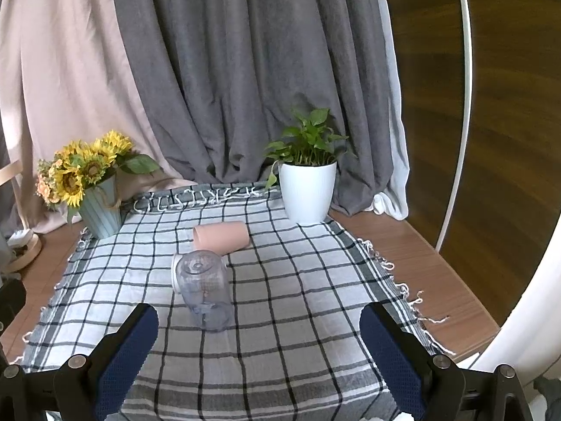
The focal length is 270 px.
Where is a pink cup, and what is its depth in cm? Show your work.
Location: (222, 238)
Edges: (193, 243), (248, 234)
Size in the image = sqrt((248 - 193)**2 + (243 - 234)**2) = 56 px
Physical size ~ 11.7 cm
Depth = focal length * physical size / size in the image = 270 * 11.7 / 56 = 56.4 cm
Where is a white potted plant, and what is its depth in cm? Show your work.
Location: (306, 160)
Edges: (267, 154), (335, 172)
Size in the image = sqrt((335 - 267)**2 + (172 - 154)**2) = 70 px
Physical size ~ 16.4 cm
Depth = focal length * physical size / size in the image = 270 * 16.4 / 70 = 63.3 cm
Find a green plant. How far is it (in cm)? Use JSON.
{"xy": [311, 130], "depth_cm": 52.9}
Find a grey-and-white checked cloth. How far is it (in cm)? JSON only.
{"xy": [292, 367], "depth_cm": 33.7}
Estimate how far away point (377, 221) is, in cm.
66.4
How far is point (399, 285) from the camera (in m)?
0.45
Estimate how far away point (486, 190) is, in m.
0.36
